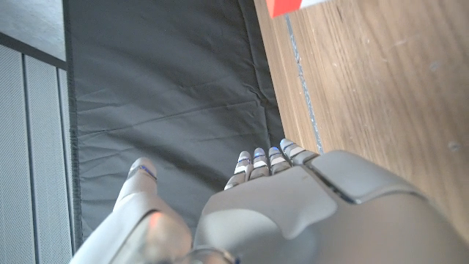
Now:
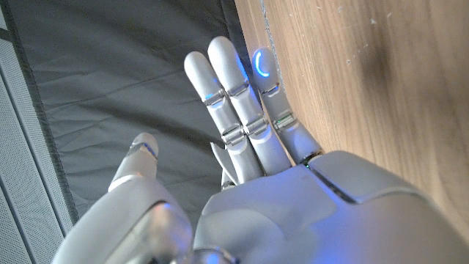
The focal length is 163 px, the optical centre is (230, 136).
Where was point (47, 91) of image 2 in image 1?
[84, 118]
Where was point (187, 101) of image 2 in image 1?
[208, 139]
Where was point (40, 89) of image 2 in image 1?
[78, 117]
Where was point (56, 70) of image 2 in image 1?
[94, 101]
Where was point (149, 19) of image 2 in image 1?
[181, 60]
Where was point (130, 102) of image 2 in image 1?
[152, 134]
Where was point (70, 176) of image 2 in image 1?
[85, 203]
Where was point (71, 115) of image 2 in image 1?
[98, 142]
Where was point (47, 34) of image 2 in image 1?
[94, 70]
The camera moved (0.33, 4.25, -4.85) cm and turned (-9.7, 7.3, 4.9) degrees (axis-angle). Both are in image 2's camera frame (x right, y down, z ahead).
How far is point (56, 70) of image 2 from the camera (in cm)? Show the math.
Match in image 1: (94, 101)
Lens distortion: small, but non-square pixels can throw off triangulation
Estimated depth ≈ 64.0 cm
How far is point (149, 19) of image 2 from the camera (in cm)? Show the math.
Match in image 1: (181, 60)
Lens distortion: small, but non-square pixels can throw off triangulation
Estimated depth ≈ 61.6 cm
